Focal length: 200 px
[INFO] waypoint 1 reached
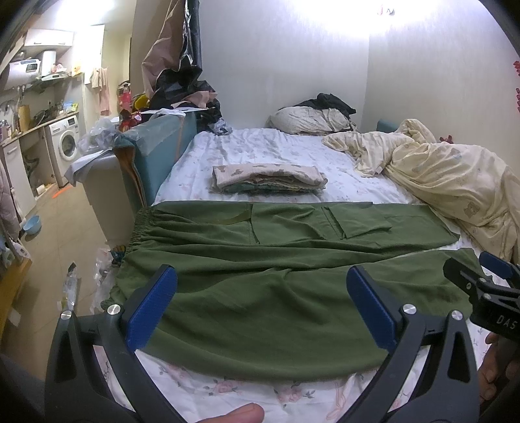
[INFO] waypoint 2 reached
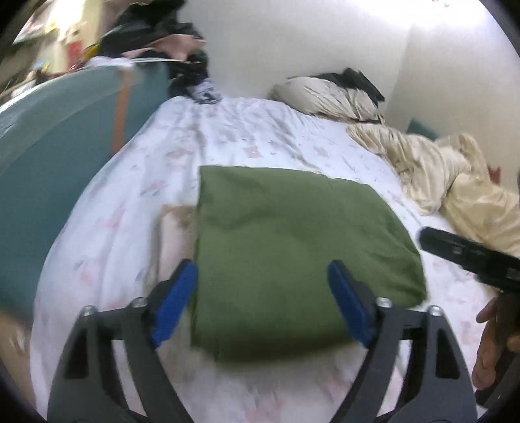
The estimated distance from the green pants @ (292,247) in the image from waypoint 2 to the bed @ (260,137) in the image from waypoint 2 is 0.48 m.
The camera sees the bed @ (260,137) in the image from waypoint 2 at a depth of 0.58 m.
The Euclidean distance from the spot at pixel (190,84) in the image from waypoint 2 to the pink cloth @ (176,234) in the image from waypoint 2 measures 0.84 m.
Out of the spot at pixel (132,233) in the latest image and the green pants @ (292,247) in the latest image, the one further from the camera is the spot at pixel (132,233) in the latest image.
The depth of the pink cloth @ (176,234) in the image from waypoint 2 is 0.19 m.
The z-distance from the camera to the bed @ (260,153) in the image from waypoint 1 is 0.95 m.
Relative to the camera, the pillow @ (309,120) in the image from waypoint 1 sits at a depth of 1.39 m.
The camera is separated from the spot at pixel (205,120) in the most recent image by 0.59 m.
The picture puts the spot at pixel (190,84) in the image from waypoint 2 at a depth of 0.74 m.
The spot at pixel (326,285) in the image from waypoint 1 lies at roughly 0.31 m from the camera.
